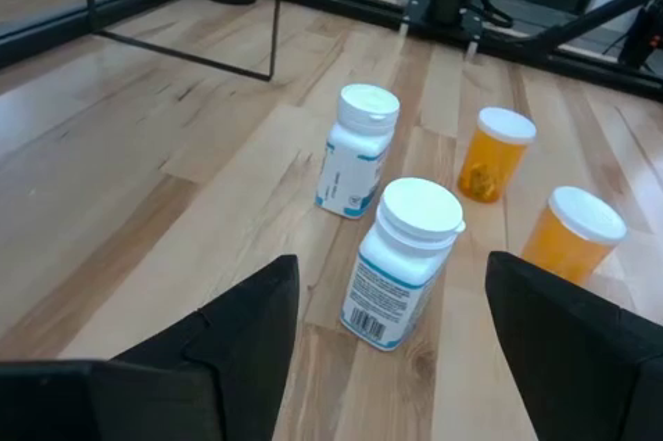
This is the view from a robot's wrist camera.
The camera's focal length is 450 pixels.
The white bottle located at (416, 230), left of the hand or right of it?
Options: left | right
right
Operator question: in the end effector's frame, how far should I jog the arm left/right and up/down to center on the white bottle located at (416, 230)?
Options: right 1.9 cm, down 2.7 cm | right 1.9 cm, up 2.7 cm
right 1.9 cm, down 2.7 cm
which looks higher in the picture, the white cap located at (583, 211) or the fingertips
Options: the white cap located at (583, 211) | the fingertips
the white cap located at (583, 211)
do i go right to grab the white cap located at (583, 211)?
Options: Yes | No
Yes
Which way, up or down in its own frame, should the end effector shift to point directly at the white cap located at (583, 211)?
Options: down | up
down
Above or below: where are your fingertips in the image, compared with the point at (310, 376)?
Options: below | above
above
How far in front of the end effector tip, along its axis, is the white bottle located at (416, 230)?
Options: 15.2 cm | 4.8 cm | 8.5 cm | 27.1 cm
8.5 cm
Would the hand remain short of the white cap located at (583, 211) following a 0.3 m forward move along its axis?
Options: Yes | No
No
